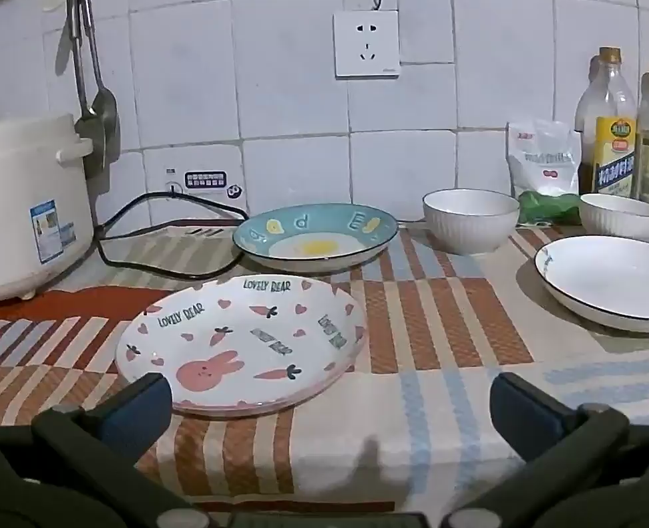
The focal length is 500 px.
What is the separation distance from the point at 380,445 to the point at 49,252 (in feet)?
1.429

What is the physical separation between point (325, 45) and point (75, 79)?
1.203ft

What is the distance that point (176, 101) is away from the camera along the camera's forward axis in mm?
655

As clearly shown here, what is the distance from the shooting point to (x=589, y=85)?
617mm

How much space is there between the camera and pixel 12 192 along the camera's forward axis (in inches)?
18.10

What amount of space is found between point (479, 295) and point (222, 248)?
0.325 metres

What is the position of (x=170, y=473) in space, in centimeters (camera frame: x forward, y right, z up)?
(30.6, -10.4, -14.2)

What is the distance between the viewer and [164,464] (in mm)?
304

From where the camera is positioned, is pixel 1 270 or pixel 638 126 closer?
pixel 1 270

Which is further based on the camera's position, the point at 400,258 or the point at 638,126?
the point at 638,126

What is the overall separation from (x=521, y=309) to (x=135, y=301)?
0.392 meters

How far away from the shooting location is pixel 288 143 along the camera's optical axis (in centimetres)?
67.6

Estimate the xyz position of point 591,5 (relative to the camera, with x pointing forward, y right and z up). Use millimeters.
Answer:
(577, 388, 374)

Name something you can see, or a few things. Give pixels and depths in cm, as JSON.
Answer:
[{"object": "bunny plate", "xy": [244, 347], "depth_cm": 40.6}, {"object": "worktop", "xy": [427, 417], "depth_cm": 32.2}]

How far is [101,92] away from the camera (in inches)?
25.23

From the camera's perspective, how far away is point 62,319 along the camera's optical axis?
0.467 m

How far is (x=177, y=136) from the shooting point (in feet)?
2.214

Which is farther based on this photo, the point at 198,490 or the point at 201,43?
the point at 201,43
